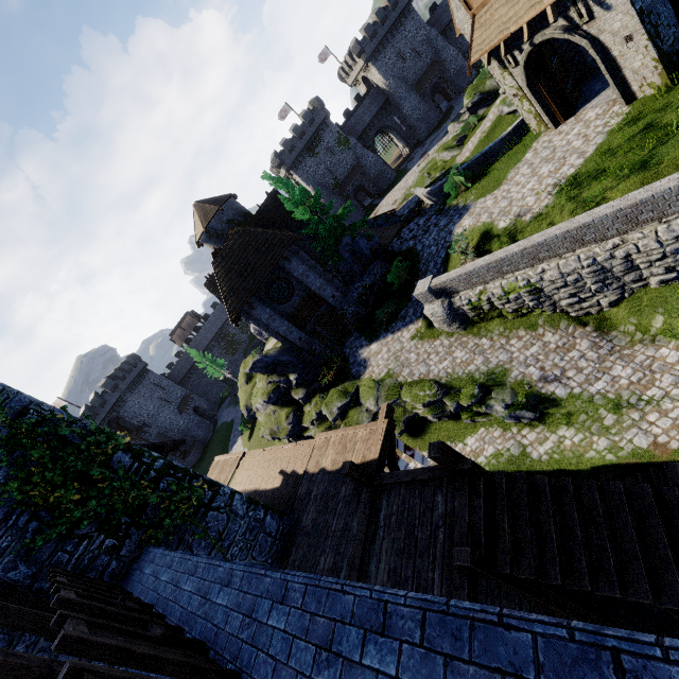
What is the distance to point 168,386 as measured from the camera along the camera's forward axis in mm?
58312

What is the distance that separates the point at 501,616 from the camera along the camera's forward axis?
198cm

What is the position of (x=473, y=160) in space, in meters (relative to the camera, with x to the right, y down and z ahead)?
(7.91, -10.54, 20.02)

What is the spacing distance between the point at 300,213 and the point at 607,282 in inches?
718

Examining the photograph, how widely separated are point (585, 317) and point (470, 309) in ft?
14.6

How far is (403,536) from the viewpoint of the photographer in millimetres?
7766

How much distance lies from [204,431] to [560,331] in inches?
2061

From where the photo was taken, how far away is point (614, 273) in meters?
11.7

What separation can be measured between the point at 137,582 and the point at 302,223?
30459mm

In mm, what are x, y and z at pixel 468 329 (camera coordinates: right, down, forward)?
(6508, -509, 17141)

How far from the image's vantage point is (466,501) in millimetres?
6953

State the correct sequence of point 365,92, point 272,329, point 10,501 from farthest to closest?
point 365,92 > point 272,329 > point 10,501

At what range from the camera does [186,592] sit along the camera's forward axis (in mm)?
5445

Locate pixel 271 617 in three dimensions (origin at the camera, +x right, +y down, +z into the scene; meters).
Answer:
(-0.71, 2.90, 3.53)

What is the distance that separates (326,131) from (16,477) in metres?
58.7

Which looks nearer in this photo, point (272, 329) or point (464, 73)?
point (272, 329)

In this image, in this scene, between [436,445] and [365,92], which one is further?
[365,92]

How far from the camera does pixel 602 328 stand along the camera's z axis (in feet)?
43.0

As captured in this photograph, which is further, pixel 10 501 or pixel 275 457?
pixel 275 457

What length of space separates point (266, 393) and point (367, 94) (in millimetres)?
58471

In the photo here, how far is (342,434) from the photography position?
12.1 meters

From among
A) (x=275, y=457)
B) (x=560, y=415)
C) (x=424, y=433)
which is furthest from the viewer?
(x=424, y=433)

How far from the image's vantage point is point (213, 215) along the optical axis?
3145 centimetres
